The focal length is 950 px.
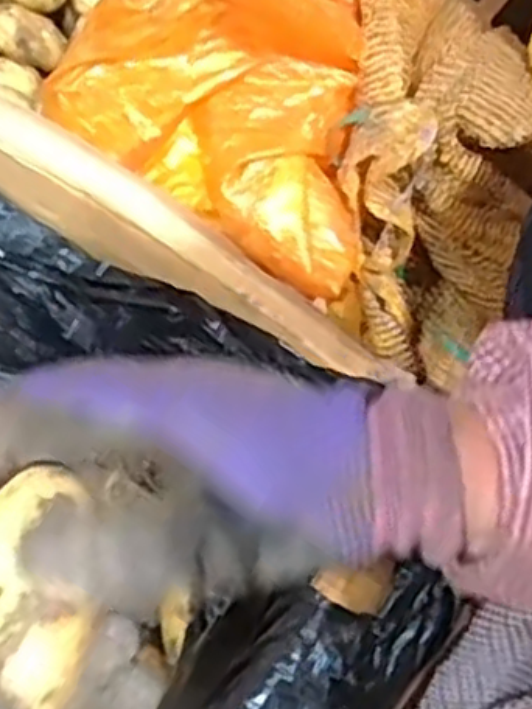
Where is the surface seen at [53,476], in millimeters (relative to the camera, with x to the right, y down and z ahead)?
(-72, 41, 328)

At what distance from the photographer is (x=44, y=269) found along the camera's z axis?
0.56m

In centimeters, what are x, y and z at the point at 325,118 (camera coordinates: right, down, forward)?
(3.9, -15.2, 60.4)

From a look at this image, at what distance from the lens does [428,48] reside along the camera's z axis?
64.4 cm

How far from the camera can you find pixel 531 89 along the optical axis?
23.21 inches

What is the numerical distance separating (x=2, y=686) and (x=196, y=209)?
399mm

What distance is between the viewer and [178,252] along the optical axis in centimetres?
48.9

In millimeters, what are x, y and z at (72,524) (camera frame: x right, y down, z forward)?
(-64, 56, 320)

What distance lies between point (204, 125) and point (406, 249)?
16.2 centimetres

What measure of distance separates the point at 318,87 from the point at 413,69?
0.07m

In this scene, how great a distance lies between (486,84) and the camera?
0.58 meters

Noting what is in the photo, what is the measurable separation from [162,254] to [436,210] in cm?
23.2

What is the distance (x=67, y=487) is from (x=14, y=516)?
20mm

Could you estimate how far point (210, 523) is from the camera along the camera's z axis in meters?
0.28

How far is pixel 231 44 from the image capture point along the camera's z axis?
641 mm

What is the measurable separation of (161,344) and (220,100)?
19.1 cm

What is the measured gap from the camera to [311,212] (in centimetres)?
60.2

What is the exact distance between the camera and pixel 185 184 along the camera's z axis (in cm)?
64.5
